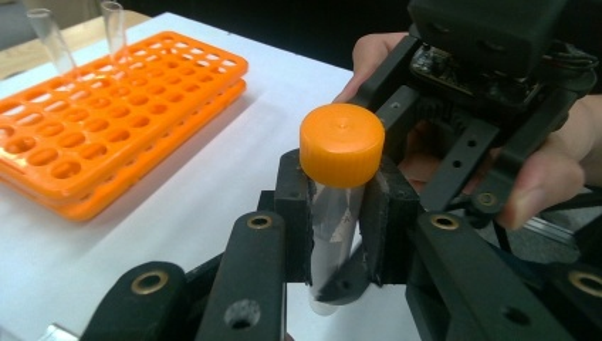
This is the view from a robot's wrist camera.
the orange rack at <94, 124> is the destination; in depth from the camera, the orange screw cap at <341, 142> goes farther
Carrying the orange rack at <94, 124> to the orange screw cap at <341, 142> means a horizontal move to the right in the frame.
